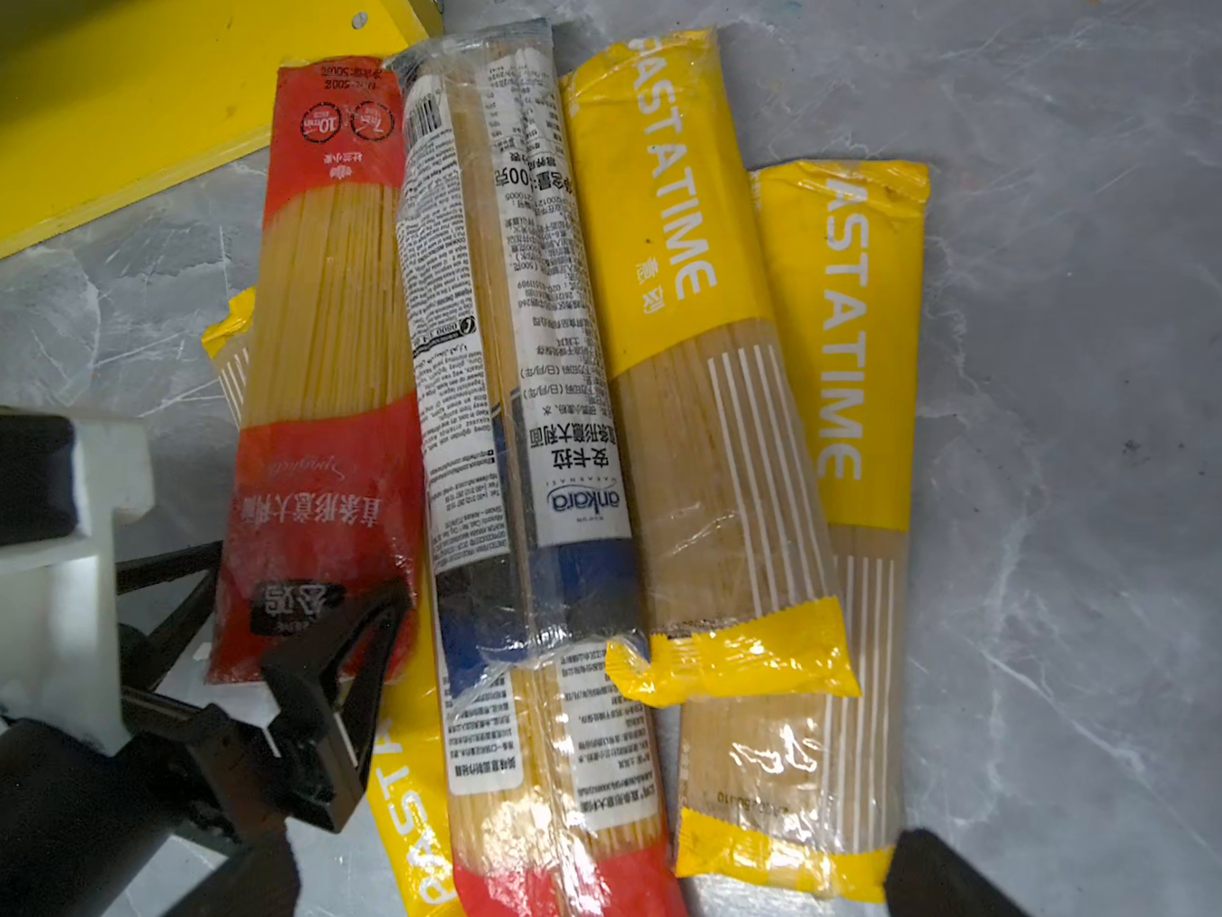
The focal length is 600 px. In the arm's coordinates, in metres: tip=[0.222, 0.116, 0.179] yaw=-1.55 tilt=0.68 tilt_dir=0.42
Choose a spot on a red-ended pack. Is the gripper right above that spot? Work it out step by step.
Red-ended pack: at (583, 910)
Where the gripper would land: (696, 710)
Error right in the picture ~ -0.040 m
Error up in the picture ~ -0.066 m
Picture right, in the arm's axes = (cos(yaw), sin(yaw)) = (cos(-1.55), sin(-1.55)) = (0.021, -1.000)
Picture up, in the arm's axes = (-sin(yaw), cos(yaw)) = (1.000, 0.021)
Move = error right * picture right + error up * picture up = -0.040 * (0.021, -1.000) + (-0.066) * (1.000, 0.021) = (-0.067, 0.039) m
Target = tip + move = (0.222, 0.116) + (-0.067, 0.039) = (0.155, 0.155) m
Length of the move = sqrt((-0.067)**2 + 0.039**2) = 0.078 m
Lined up (within 0.02 m)? 0.078 >= 0.02, so no
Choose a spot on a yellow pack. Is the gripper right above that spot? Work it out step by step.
Yellow pack: at (424, 836)
Where the gripper would land: (696, 710)
Error right in the picture ~ -0.111 m
Error up in the picture ~ -0.051 m
Picture right, in the arm's axes = (cos(yaw), sin(yaw)) = (cos(-1.55), sin(-1.55)) = (0.021, -1.000)
Picture up, in the arm's axes = (-sin(yaw), cos(yaw)) = (1.000, 0.021)
Move = error right * picture right + error up * picture up = -0.111 * (0.021, -1.000) + (-0.051) * (1.000, 0.021) = (-0.053, 0.110) m
Target = tip + move = (0.222, 0.116) + (-0.053, 0.110) = (0.169, 0.226) m
Length of the move = sqrt((-0.053)**2 + 0.110**2) = 0.122 m
Lined up (within 0.02 m)? 0.122 >= 0.02, so no
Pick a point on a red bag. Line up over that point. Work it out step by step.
Red bag: at (329, 368)
Where the gripper would land: (696, 710)
Error right in the picture ~ -0.150 m
Error up in the picture ~ 0.133 m
Picture right, in the arm's axes = (cos(yaw), sin(yaw)) = (cos(-1.55), sin(-1.55)) = (0.021, -1.000)
Picture up, in the arm's axes = (-sin(yaw), cos(yaw)) = (1.000, 0.021)
Move = error right * picture right + error up * picture up = -0.150 * (0.021, -1.000) + 0.133 * (1.000, 0.021) = (0.130, 0.153) m
Target = tip + move = (0.222, 0.116) + (0.130, 0.153) = (0.352, 0.269) m
Length of the move = sqrt(0.130**2 + 0.153**2) = 0.201 m
Lined up already (within 0.02 m)? 0.201 >= 0.02, so no
